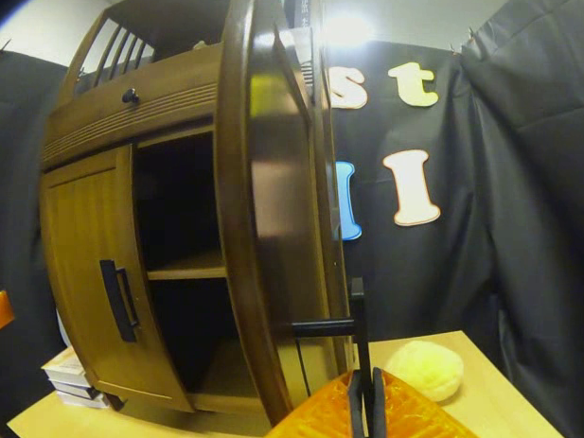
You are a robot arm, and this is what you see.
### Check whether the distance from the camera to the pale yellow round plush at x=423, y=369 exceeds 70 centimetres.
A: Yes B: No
B

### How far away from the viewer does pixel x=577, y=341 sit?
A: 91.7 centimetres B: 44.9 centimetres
B

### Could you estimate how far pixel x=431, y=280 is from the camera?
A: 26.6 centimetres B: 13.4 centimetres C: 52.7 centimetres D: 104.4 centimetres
D

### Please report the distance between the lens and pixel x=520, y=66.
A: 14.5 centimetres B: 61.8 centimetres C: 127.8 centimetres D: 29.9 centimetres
B

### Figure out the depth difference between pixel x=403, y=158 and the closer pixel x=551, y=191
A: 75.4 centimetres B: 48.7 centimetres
B

